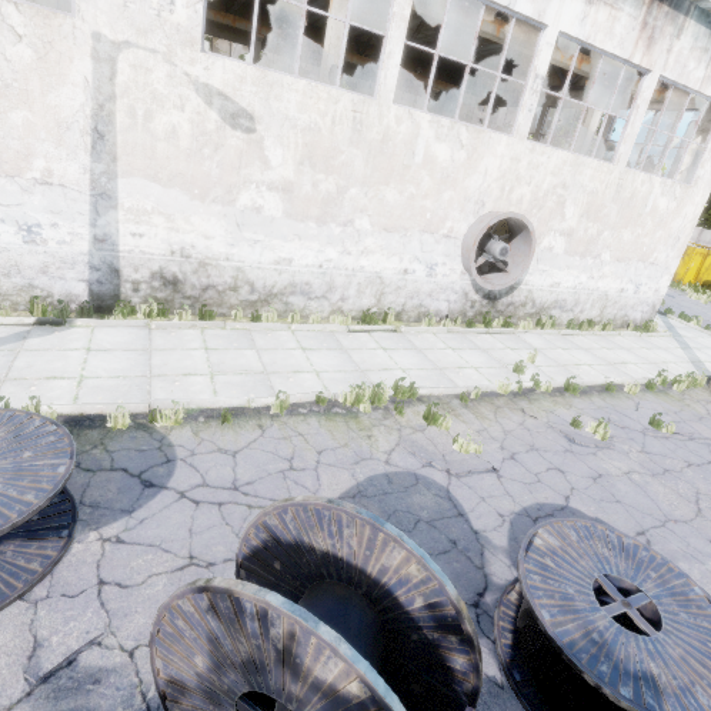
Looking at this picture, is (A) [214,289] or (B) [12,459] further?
(A) [214,289]

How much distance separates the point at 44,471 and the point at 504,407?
25.4 feet

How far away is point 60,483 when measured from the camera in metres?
4.60

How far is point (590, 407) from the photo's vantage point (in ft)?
33.4

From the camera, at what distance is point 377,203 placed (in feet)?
36.0

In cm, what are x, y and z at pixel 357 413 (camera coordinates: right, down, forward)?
(6, 100, 826)

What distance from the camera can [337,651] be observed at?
245cm

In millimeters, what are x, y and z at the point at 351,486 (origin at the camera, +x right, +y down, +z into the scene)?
(-32, 1801, 6581)

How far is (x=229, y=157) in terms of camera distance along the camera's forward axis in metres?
9.34

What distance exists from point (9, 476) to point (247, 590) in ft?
10.8

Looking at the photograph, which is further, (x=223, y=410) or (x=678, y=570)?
(x=223, y=410)

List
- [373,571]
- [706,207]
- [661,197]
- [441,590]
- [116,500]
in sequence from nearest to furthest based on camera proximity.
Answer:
[441,590], [373,571], [116,500], [661,197], [706,207]

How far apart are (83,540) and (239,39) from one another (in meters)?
26.1

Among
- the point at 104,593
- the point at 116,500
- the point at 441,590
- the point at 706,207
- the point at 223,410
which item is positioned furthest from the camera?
the point at 706,207

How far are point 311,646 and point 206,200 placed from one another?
9.01 m

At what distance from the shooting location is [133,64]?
8067 millimetres

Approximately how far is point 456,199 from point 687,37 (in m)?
8.44

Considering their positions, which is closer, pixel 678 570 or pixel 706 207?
pixel 678 570

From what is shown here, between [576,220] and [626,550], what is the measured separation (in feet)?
36.8

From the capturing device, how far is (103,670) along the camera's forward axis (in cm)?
412

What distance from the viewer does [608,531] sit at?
5313mm

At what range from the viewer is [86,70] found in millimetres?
7892

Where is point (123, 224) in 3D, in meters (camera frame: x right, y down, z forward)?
(-4.65, -2.66, 9.27)
